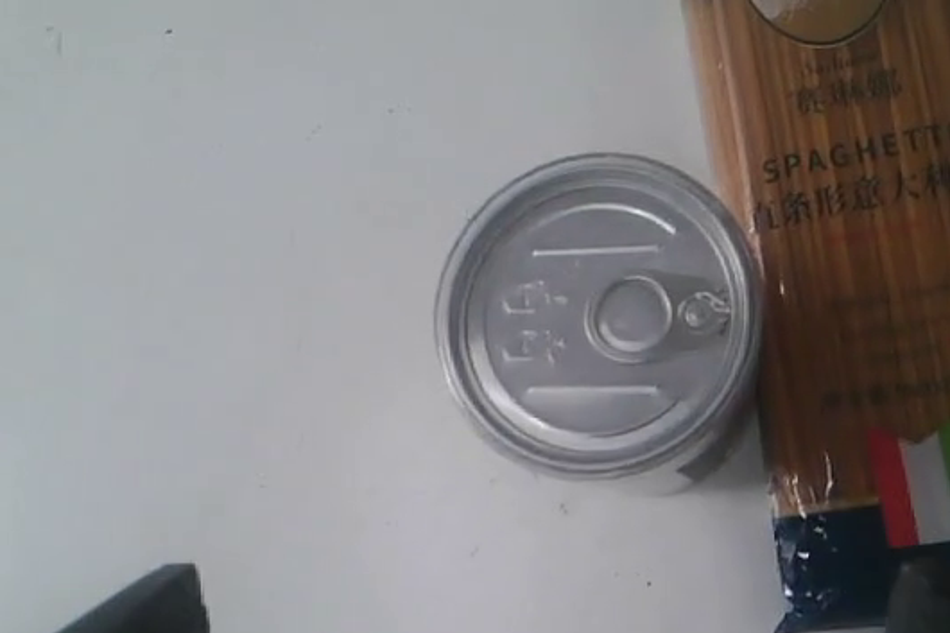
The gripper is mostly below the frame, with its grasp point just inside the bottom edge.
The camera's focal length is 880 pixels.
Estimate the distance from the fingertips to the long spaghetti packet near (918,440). 18.3 centimetres.
